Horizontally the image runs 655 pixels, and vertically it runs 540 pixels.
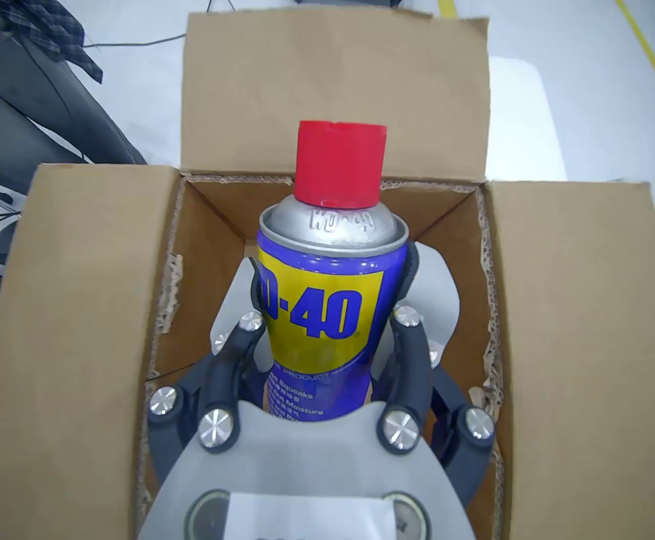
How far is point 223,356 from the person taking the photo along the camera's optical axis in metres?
0.077

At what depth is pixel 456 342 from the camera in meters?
0.193

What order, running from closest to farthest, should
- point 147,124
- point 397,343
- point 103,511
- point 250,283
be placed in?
point 397,343
point 250,283
point 103,511
point 147,124

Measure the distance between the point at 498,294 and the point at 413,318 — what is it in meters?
0.111

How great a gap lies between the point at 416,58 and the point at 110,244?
0.257m

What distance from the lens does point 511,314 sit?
0.146m

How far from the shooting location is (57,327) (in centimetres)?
15.6

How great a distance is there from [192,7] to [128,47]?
41.2 cm

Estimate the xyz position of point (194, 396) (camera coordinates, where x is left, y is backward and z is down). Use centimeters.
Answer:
(3.9, -7.5, 4.1)

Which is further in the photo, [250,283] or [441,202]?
[441,202]

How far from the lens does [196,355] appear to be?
0.215 m

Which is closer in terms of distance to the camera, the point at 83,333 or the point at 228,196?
the point at 83,333

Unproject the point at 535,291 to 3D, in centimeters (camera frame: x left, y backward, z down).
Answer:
(-13.7, -14.5, 1.7)

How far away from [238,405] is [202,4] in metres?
1.950

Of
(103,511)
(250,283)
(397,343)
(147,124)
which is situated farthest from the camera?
(147,124)

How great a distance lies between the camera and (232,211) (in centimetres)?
24.0

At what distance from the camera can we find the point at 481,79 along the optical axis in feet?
0.537

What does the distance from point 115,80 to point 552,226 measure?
5.582 ft

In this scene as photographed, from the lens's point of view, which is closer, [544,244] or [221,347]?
[221,347]

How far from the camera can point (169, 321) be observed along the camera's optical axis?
0.579ft

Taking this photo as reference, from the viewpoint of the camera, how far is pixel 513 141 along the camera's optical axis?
0.356 meters

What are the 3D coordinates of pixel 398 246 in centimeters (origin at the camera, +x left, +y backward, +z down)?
(-3.1, -9.4, -0.7)
